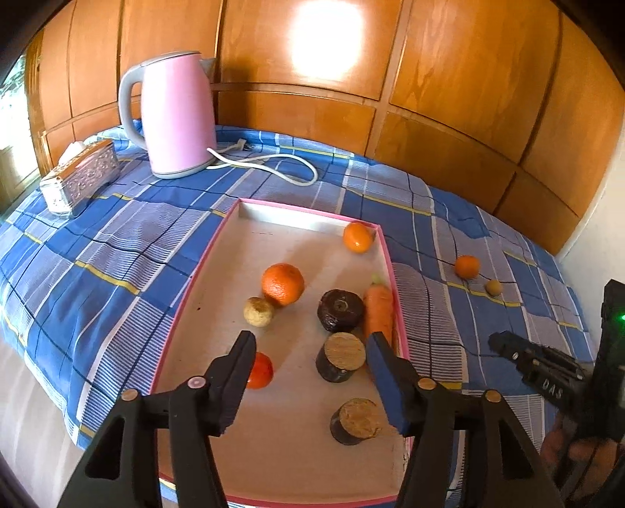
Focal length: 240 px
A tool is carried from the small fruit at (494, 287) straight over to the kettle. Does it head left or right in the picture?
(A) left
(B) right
(A) left
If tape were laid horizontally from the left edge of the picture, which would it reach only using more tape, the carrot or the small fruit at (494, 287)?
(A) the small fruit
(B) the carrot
(A) the small fruit
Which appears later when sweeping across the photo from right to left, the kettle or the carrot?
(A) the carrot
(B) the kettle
(B) the kettle
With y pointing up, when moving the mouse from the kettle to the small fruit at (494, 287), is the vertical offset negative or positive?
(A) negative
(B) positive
(A) negative
